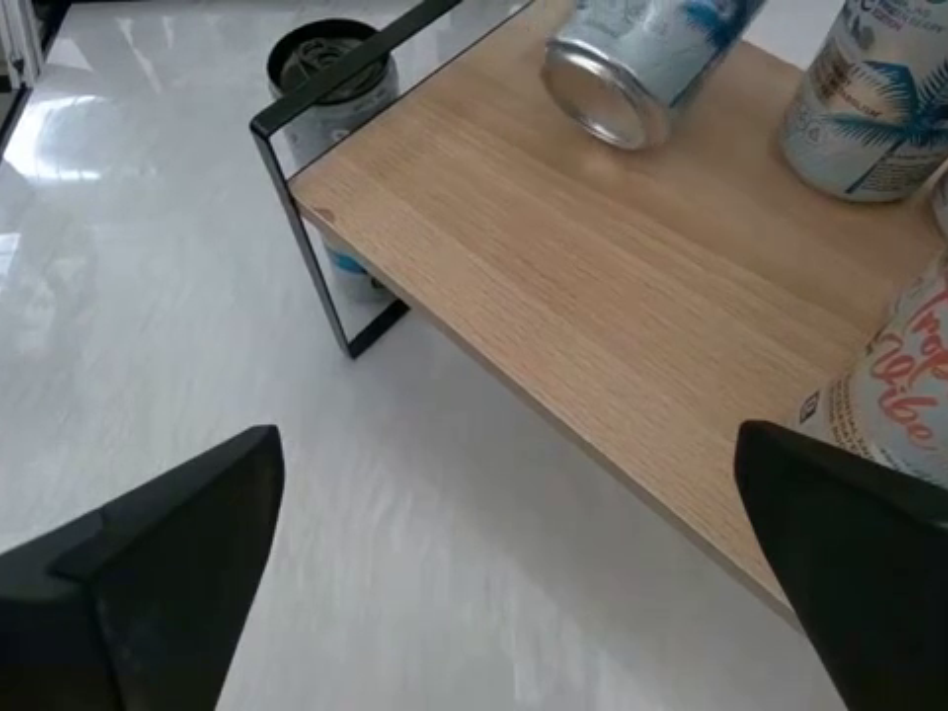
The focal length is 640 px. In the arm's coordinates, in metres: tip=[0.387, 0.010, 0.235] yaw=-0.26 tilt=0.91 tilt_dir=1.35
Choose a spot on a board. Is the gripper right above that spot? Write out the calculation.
Board: at (611, 277)
Going straight down, the gripper lands at: (496, 646)
Gap right in the image ≈ 0.045 m
Gap up in the image ≈ 0.104 m
Image right, in the arm's axes = (cos(yaw), sin(yaw)) = (cos(-0.26), sin(-0.26)) = (0.966, -0.257)
Image up, in the arm's axes = (-sin(yaw), cos(yaw)) = (0.257, 0.966)
Move = gap right × image right + gap up × image up = 0.045 × (0.966, -0.257) + 0.104 × (0.257, 0.966) = (0.070, 0.089) m
New position = tip + move = (0.387, 0.010) + (0.070, 0.089) = (0.457, 0.099) m
Length of the move = √(0.070² + 0.089²) = 0.113 m
Lined up (within 0.02 m)? 0.113 ≥ 0.02, so no
